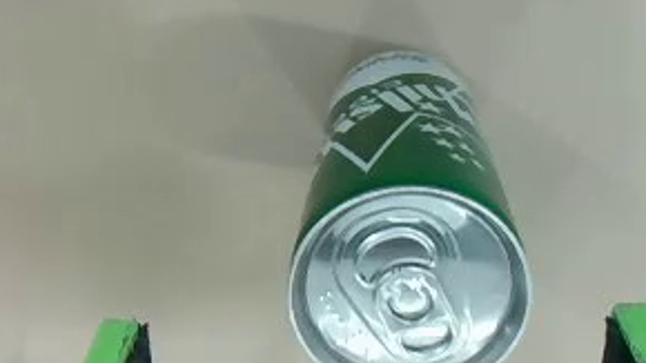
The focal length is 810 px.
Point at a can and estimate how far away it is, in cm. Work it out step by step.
Pixel: (410, 283)
Edge pixels: (292, 264), (503, 193)
Span in the image = √((503 - 292)² + (264 - 193)²) = 223 px
Real span ≈ 4.9 cm
Depth = focal length × real span / span in the image = 810 × 4.9 / 223 = 17.8 cm
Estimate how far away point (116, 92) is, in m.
0.292
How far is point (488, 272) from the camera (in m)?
0.168
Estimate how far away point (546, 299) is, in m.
0.315
